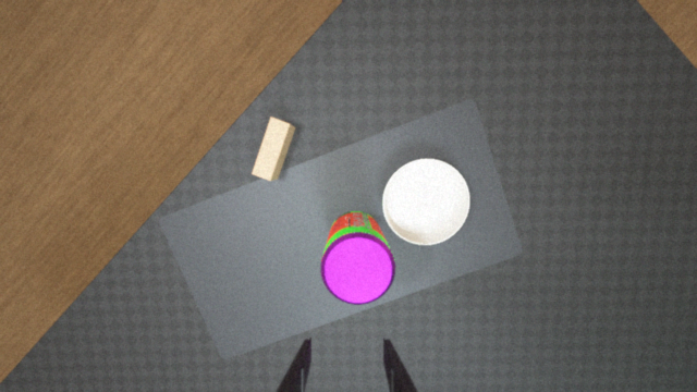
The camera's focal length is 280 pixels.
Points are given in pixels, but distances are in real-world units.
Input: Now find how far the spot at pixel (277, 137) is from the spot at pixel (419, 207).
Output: 19.1 cm
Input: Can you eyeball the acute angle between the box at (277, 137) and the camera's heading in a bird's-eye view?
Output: 19 deg
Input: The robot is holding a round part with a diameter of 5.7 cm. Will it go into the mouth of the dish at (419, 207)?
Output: yes
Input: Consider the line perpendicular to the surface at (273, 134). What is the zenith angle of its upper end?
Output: 0 deg
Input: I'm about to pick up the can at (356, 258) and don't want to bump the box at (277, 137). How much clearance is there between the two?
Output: 8.9 cm
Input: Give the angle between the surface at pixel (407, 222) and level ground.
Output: 1 deg
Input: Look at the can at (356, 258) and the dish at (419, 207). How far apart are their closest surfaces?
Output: 1.1 cm
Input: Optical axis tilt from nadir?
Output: 6 deg
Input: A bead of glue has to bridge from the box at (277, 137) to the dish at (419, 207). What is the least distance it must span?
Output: 12.8 cm
